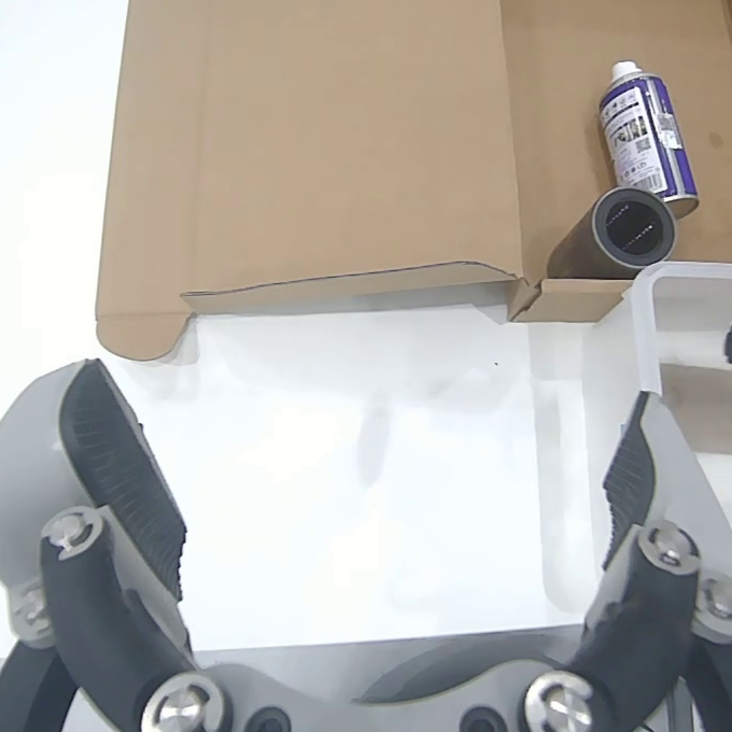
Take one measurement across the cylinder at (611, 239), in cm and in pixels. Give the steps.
Real size ≈ 5.0 cm
Edges: (610, 278), (613, 189)
Size in pixels = √((613 - 610)² + (278 - 189)²) = 89 px
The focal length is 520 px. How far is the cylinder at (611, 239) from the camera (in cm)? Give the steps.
Depth = focal length · real size / size in pixels = 520 · 5.0 / 89 = 29.2 cm
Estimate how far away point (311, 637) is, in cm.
30.9
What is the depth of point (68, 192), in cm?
35.6
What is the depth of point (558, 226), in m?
0.361
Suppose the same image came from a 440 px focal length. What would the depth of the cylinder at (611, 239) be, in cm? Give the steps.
Depth = focal length · real size / size in pixels = 440 · 5.0 / 89 = 24.7 cm
